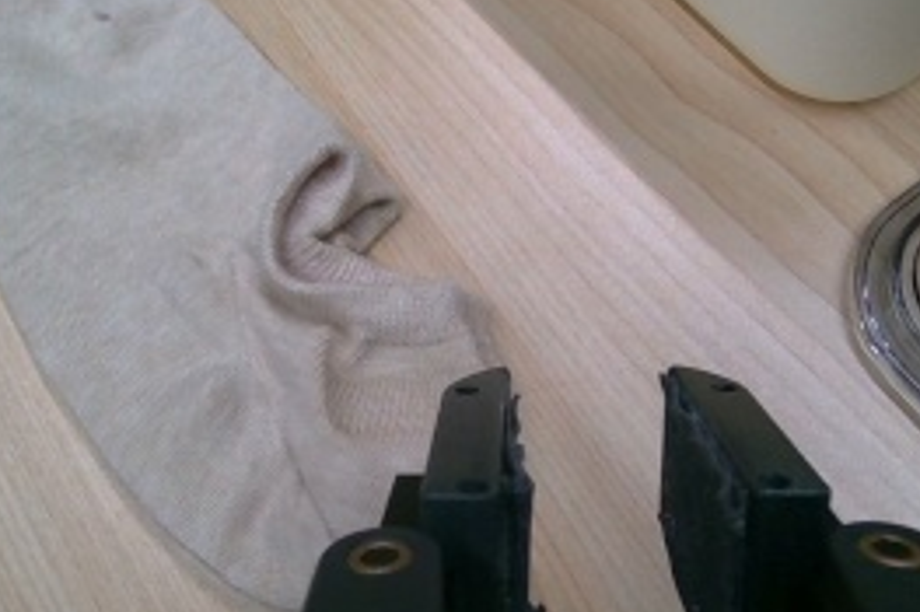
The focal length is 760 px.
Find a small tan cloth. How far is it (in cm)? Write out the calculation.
Position in the image: (176, 204)
Edge pixels: (41, 360), (325, 116)
Apparent span = √((325 − 41)² + (360 − 116)²) = 374 px
Physical span ≈ 8.6 cm
Distance = focal length × physical span / apparent span = 760 × 8.6 / 374 = 17.5 cm
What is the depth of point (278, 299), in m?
0.172
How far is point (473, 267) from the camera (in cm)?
17.5
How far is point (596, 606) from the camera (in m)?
0.150
